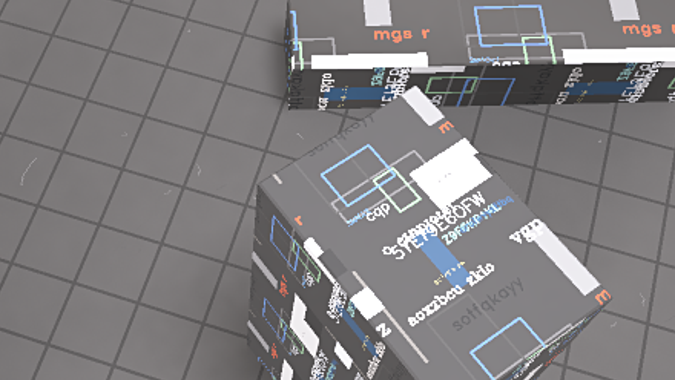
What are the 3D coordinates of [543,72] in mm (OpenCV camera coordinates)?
(100, -57, 521)

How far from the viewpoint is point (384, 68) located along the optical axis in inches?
19.88

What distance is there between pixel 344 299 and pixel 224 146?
0.216 metres

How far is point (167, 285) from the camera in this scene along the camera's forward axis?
1.575 feet

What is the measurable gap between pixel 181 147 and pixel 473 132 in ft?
0.492

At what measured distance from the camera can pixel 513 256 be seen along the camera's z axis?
0.326m

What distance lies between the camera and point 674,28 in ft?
1.740

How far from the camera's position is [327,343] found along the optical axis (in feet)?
1.182

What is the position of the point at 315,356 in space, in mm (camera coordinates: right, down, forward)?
(-8, 63, 382)

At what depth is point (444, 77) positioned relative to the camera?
20.35 inches

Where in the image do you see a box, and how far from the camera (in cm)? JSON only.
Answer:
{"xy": [490, 46], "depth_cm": 51.5}

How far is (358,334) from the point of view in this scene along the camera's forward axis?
326 millimetres

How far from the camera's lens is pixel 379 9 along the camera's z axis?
520 millimetres
